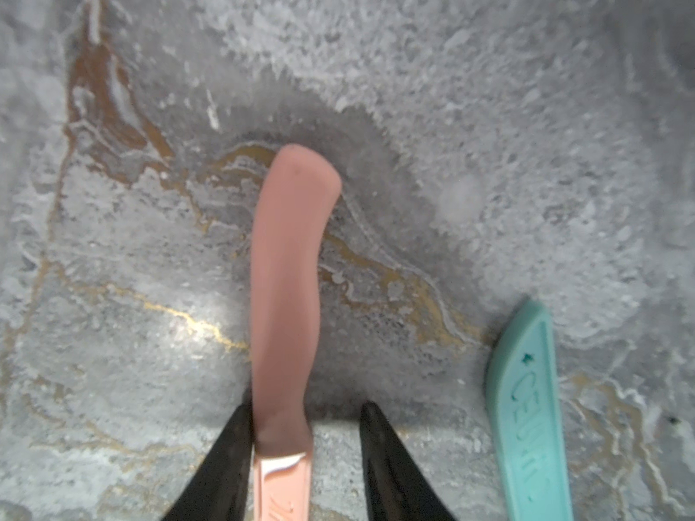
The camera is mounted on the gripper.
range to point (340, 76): 0.07 m
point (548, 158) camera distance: 0.08 m
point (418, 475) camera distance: 0.07 m
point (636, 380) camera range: 0.11 m
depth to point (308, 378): 0.08 m
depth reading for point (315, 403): 0.09 m
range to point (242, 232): 0.07 m
